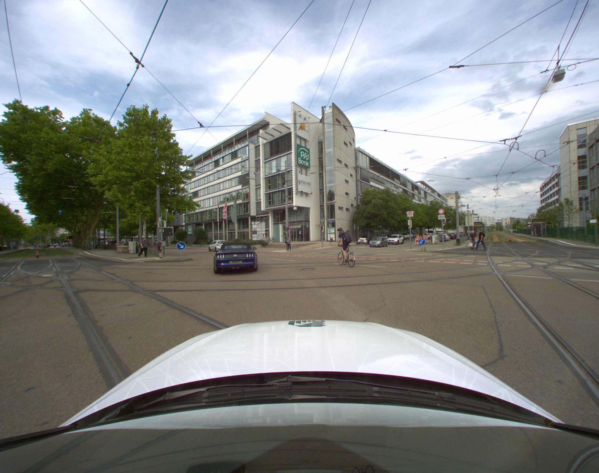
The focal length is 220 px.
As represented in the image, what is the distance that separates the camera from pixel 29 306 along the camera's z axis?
5405 millimetres

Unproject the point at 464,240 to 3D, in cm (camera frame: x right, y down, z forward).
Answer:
(2393, 83, 3336)

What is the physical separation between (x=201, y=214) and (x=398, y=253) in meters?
60.6

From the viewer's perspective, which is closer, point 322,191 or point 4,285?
point 4,285

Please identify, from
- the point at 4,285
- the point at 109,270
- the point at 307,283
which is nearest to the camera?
the point at 307,283

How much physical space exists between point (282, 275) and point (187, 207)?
2018 centimetres

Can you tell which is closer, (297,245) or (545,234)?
(297,245)

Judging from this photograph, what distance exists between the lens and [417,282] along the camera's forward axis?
6938mm

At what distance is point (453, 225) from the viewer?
46.9 meters

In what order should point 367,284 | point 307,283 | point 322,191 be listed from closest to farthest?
1. point 367,284
2. point 307,283
3. point 322,191

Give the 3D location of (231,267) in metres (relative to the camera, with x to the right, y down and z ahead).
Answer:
(-2.89, 1.25, 8.93)

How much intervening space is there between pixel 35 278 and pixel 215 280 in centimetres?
902

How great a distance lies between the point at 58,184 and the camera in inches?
1205

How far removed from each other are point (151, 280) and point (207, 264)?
17.8 feet

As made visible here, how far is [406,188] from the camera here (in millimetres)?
77361

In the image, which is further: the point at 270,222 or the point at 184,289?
the point at 270,222

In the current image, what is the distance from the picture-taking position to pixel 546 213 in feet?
160

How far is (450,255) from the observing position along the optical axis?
15225 mm

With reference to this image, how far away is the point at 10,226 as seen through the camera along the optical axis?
172ft

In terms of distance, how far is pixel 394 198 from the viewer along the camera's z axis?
145ft

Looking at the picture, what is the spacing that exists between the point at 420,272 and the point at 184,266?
12.5 meters

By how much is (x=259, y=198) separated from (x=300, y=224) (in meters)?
13.2

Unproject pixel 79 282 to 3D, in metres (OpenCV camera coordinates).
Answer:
(-8.70, 1.82, 8.68)
